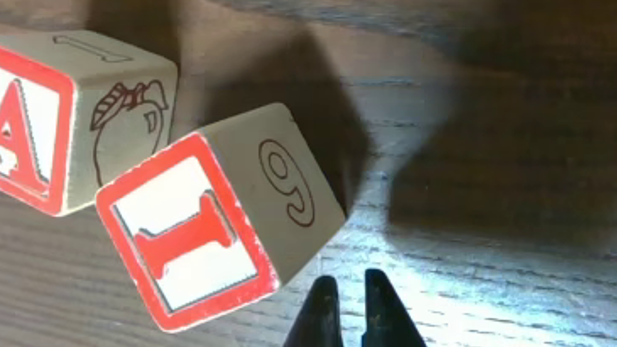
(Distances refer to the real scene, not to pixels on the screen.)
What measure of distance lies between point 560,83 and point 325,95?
0.146 feet

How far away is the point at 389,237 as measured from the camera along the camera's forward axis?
0.113 m

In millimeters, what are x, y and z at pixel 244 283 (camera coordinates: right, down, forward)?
(-10, 18, 92)

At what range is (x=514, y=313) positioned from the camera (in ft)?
0.350

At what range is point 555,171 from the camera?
3.80 inches

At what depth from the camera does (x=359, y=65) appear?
0.349 feet

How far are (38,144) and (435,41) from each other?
0.077 m

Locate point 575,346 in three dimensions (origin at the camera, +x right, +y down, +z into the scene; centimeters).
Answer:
(5.0, 3.2, 10.4)

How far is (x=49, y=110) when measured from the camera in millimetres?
102

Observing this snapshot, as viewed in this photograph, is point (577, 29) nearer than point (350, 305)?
Yes

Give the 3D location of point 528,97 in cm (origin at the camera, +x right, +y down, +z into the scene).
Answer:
(3.9, -1.4, 9.5)

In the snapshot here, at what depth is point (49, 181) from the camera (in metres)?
0.107

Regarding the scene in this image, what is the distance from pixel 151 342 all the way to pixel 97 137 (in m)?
0.067

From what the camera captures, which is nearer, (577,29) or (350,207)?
(577,29)

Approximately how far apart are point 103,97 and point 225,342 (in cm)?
6.8

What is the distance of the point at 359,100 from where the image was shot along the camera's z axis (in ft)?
0.355

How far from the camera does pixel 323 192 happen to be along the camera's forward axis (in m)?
0.111

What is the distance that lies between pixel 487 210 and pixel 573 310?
0.94 inches

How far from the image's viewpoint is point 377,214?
11.3cm

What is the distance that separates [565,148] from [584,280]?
25mm
